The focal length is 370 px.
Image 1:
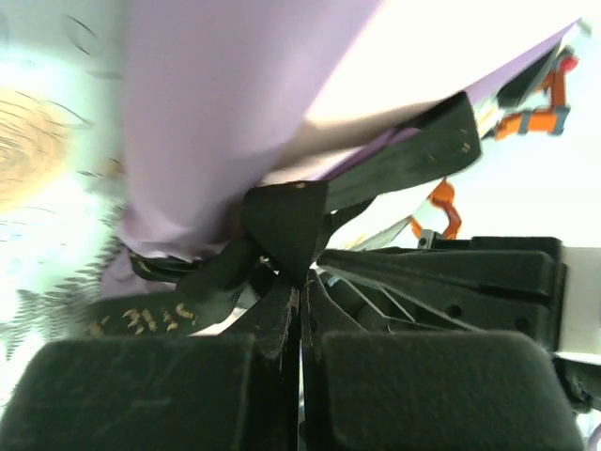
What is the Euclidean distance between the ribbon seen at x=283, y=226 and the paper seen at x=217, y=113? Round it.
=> 0.04 metres
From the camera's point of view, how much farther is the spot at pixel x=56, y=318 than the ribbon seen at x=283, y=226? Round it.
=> 0.06 metres
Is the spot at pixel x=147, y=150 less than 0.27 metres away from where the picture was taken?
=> yes
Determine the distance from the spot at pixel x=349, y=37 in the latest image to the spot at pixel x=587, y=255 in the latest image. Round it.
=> 0.19 metres
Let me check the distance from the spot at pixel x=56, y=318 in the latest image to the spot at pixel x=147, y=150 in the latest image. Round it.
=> 0.12 metres
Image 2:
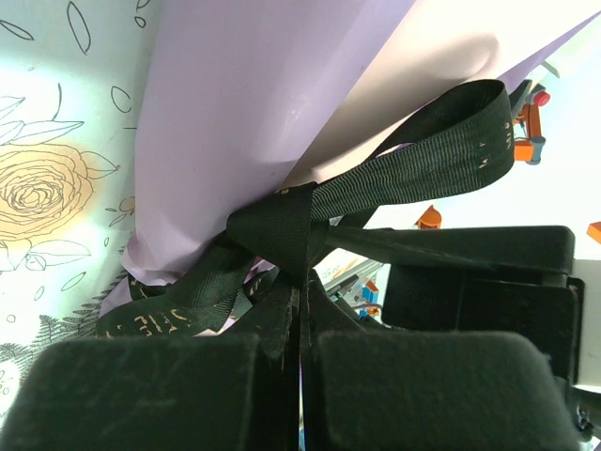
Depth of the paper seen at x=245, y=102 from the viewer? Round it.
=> 0.10 metres
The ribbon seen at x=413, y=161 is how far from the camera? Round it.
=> 0.13 metres
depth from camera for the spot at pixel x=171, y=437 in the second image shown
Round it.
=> 0.03 metres
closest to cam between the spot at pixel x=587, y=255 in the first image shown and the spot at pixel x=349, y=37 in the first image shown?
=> the spot at pixel x=349, y=37 in the first image shown
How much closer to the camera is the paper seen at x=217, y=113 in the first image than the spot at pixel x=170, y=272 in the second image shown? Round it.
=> 0.06 metres
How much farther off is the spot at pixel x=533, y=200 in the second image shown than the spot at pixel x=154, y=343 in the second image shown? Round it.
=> 0.69 metres
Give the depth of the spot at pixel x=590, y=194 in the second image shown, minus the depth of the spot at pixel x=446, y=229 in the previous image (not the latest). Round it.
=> -0.16 metres
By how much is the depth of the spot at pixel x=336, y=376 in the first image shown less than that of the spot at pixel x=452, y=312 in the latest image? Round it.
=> 0.16 metres
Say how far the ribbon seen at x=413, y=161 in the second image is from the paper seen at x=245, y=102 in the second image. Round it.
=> 0.06 metres
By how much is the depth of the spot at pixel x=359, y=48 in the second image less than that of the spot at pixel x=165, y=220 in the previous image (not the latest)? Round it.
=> 0.04 metres
